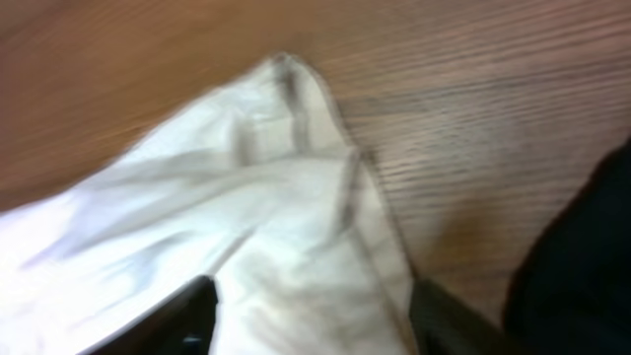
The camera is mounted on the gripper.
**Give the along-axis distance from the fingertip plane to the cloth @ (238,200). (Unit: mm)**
107mm.

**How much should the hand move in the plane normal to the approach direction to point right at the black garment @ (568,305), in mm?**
104mm right and 30mm down.

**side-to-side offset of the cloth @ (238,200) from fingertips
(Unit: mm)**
48mm left.

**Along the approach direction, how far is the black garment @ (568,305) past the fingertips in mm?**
24mm.

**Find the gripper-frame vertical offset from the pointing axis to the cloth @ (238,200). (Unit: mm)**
28mm down.

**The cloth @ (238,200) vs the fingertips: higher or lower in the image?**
Higher.

